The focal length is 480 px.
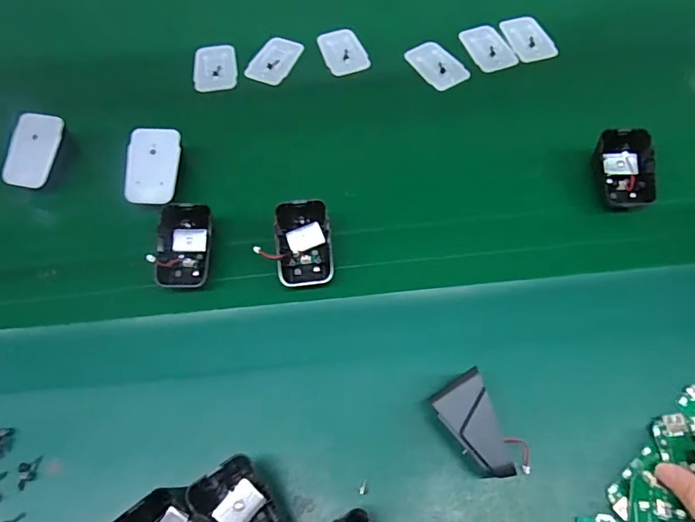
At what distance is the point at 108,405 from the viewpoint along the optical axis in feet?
1.161

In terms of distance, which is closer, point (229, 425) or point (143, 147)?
point (229, 425)

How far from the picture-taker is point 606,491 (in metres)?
0.318

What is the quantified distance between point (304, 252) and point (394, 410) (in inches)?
5.71

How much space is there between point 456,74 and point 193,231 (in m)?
0.323

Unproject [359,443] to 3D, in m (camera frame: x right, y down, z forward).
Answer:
(0.008, 0.130, 0.346)

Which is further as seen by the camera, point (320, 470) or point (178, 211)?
point (178, 211)

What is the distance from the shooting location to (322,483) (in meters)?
0.331

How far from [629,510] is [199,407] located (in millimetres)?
297

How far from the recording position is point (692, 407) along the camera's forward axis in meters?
0.339

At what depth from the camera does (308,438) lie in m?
0.352

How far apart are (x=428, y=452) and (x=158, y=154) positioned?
0.335 m

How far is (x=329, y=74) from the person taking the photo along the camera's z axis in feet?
1.737

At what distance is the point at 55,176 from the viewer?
1.530 ft

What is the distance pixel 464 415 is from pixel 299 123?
1.116 ft

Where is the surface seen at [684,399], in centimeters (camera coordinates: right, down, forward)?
(23.8, 9.8, 34.2)

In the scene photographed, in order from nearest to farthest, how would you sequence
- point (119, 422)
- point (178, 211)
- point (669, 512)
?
point (669, 512) < point (119, 422) < point (178, 211)

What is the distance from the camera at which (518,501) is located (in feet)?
1.040

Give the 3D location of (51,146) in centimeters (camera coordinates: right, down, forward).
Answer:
(-27.6, -10.7, 45.0)

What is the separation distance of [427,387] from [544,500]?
102 mm

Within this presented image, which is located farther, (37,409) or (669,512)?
(37,409)

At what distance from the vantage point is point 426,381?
0.359 meters

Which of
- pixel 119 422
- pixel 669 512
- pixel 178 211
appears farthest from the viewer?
pixel 178 211
